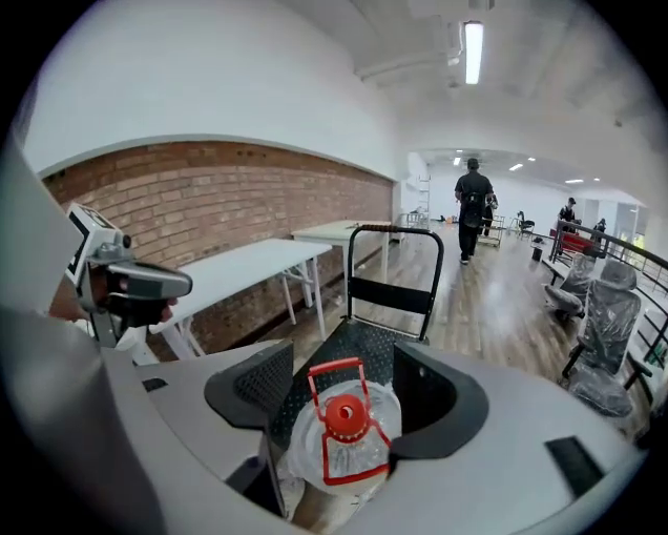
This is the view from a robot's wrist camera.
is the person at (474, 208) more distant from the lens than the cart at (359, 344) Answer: Yes.
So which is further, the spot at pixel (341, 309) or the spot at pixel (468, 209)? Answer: spot at pixel (468, 209)
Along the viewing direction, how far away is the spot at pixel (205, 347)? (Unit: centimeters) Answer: 85
